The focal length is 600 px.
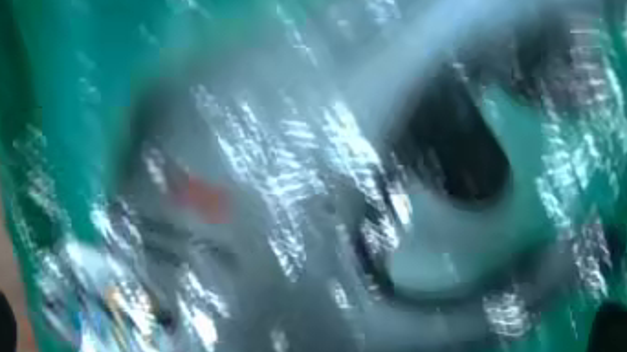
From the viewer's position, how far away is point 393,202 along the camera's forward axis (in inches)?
4.14

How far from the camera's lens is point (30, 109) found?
10.5cm

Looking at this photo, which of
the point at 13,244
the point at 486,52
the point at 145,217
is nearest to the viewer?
the point at 486,52

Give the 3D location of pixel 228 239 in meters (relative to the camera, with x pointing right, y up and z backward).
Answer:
(-0.016, -0.012, -0.113)

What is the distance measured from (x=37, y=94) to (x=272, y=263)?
52 millimetres

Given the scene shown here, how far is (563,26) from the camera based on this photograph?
0.087 metres

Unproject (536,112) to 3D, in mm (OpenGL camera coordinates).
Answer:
(35, 10, -94)

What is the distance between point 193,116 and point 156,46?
13 mm

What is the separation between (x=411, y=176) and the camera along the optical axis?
0.335 ft

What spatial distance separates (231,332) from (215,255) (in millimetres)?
19

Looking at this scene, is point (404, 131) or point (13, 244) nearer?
point (404, 131)

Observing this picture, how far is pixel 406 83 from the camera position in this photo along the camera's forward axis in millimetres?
93

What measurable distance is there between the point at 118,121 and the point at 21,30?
0.87 inches

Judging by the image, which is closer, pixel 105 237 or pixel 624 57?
pixel 624 57

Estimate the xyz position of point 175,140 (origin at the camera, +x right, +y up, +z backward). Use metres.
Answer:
(-0.024, 0.006, -0.103)

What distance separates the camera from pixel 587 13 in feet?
0.284

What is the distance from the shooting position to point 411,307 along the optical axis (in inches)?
4.58

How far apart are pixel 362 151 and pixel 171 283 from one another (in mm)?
48

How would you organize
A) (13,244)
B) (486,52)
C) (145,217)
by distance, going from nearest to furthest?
(486,52) < (145,217) < (13,244)

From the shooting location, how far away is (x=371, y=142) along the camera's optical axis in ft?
0.326

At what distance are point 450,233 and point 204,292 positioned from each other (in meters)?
0.049

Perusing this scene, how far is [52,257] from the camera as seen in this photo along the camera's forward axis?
0.120 meters
